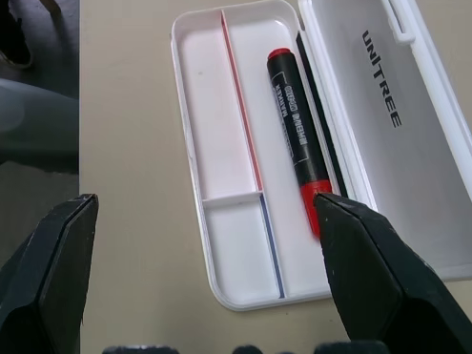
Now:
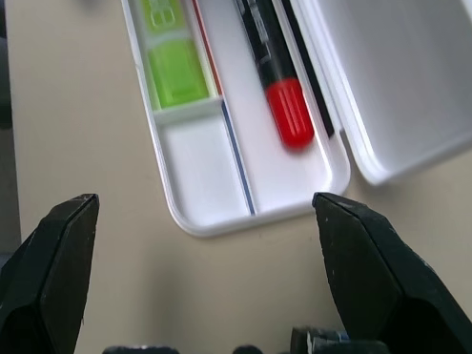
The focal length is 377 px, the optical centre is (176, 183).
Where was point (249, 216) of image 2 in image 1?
[279, 296]
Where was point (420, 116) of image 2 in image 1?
[430, 240]
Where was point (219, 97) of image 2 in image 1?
[259, 190]
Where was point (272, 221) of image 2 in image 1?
[298, 302]
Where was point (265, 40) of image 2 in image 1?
[304, 144]
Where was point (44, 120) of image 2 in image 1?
[106, 194]
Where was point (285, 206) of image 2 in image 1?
[311, 291]
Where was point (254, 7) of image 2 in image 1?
[295, 114]
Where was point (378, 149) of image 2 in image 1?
hidden
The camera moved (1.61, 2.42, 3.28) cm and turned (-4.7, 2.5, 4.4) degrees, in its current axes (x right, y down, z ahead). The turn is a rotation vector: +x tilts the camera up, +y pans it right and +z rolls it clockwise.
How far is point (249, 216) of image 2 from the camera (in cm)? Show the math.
In image 1: (279, 296)
Lens distortion: small
Corrected for the turn = (279, 296) rotated by (4.7, -2.5, -4.4) degrees = (267, 255)
Shift in y = 255 - 216 = 39 px
Pixels from centre = 255 - 183 = 72 px
Depth = (focal length × move down - pixels from centre × move ahead) / shift = (377 × 2.42 - 72 × 3.28) / 39 = (912.34 - 236.16) / 39 = 676.18 / 39 = 17.3 cm
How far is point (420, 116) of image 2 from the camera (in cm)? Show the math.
In image 1: (430, 240)
Lens distortion: small
Corrected for the turn = (430, 240) rotated by (4.7, -2.5, -4.4) degrees = (407, 189)
Shift in y = 189 - 116 = 73 px
Pixels from centre = 189 - 183 = 6 px
Depth = (focal length × move down - pixels from centre × move ahead) / shift = (377 × 2.42 - 6 × 3.28) / 73 = (912.34 - 19.68) / 73 = 892.66 / 73 = 12.2 cm
